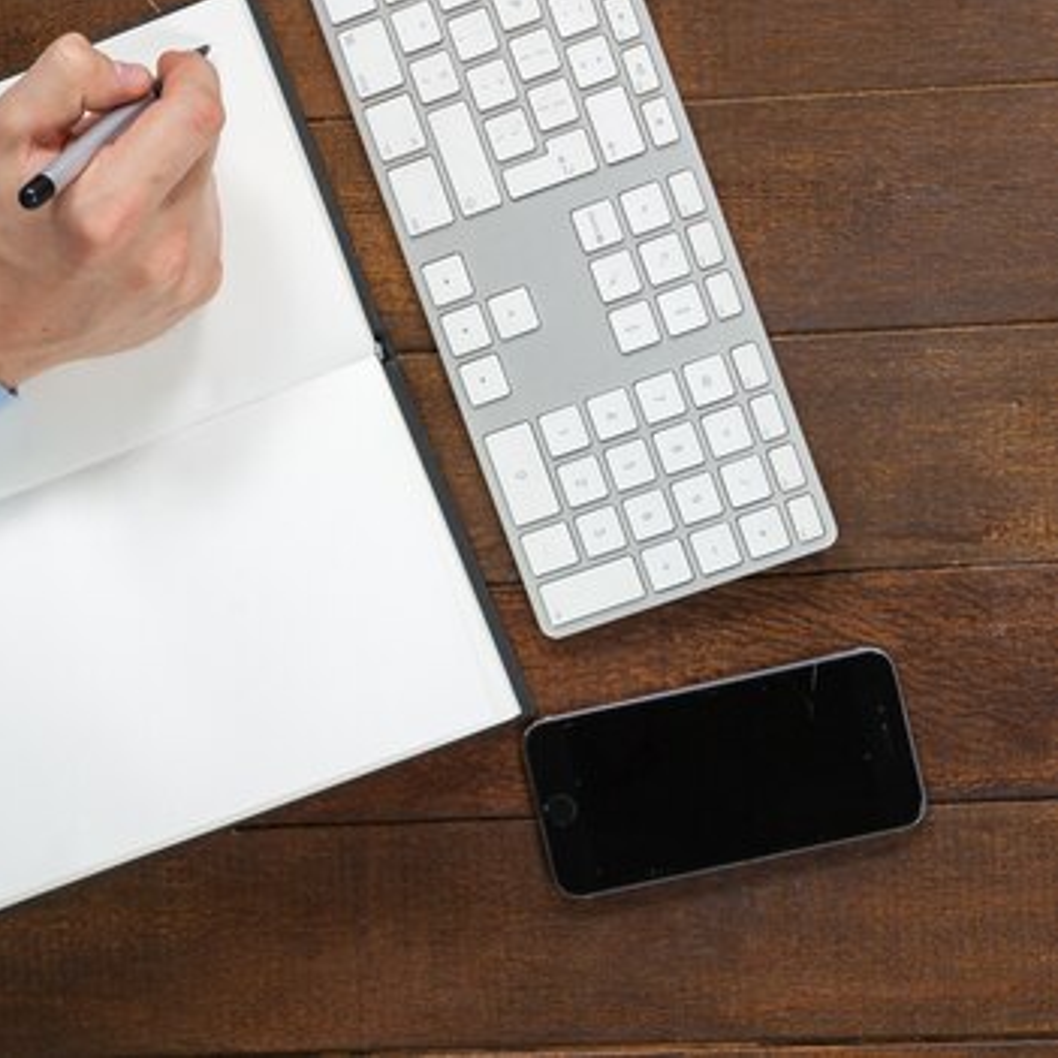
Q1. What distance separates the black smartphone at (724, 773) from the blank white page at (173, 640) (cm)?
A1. roughly 20.3 centimetres

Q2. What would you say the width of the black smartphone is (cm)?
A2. roughly 6.4 centimetres

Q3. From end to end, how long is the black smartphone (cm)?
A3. roughly 13.4 centimetres

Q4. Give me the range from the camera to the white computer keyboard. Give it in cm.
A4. roughly 106.9 centimetres

